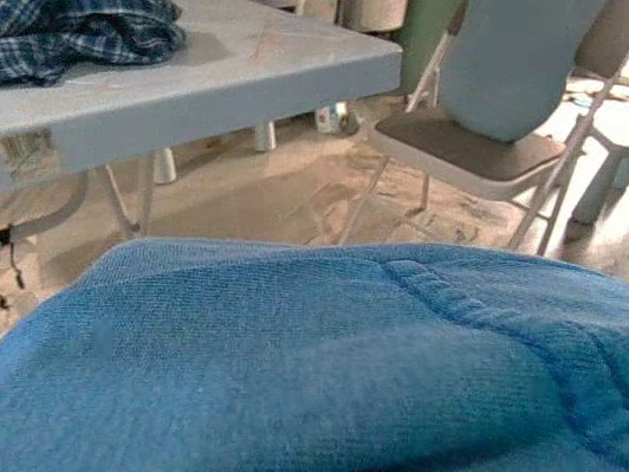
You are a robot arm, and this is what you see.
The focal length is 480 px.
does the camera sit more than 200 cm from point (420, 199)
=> No
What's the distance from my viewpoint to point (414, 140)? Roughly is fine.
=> ~107 cm
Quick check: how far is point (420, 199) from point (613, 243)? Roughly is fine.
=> ~62 cm
